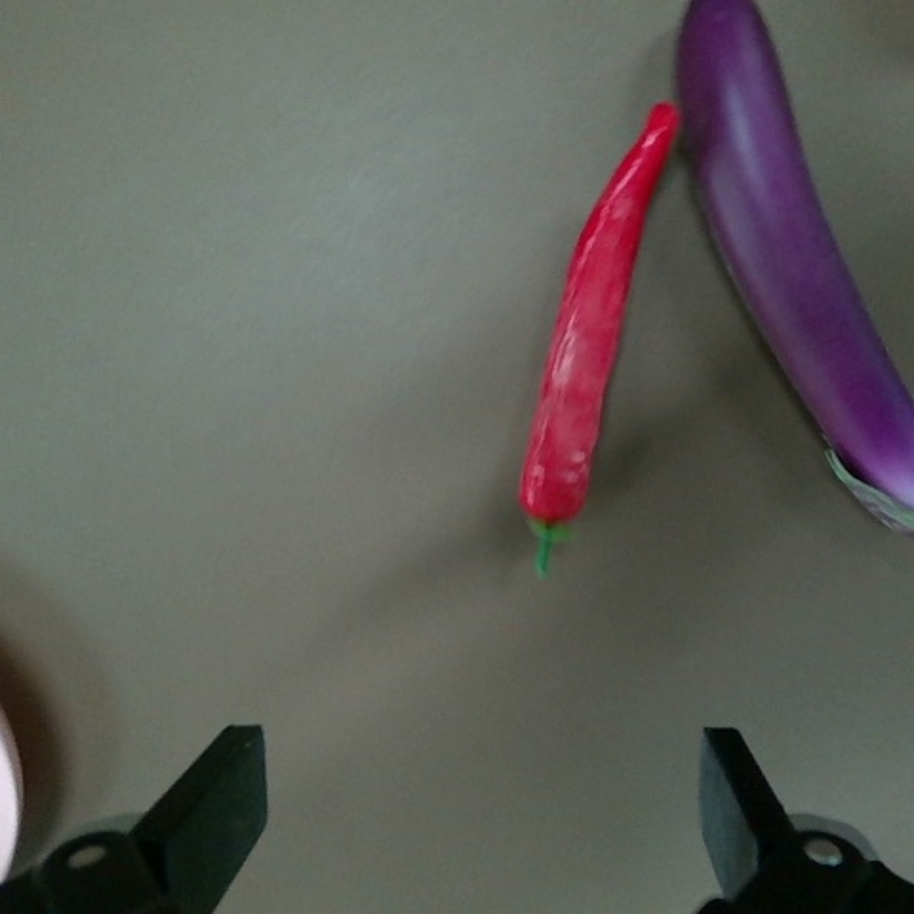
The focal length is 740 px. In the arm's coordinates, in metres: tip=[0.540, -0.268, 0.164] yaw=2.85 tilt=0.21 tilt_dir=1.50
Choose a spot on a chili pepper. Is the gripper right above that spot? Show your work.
Chili pepper: pixel (583, 353)
Where the gripper would land: (488, 498)
Offset right in the image ≈ 0.039 m
Offset up in the image ≈ 0.065 m
Image right, in the arm's axes = (cos(yaw), sin(yaw)) = (cos(2.85), sin(2.85)) = (-0.958, 0.287)
Image up, in the arm's axes = (-sin(yaw), cos(yaw)) = (-0.287, -0.958)
Move = offset right × image right + offset up × image up = 0.039 × (-0.958, 0.287) + 0.065 × (-0.287, -0.958) = (-0.056, -0.051) m
Target = tip + move = (0.540, -0.268) + (-0.056, -0.051) = (0.484, -0.319) m
Distance to move = √((-0.056)² + (-0.051)²) = 0.076 m
Lined up (within 0.02 m)? 0.076 ≥ 0.02, so no
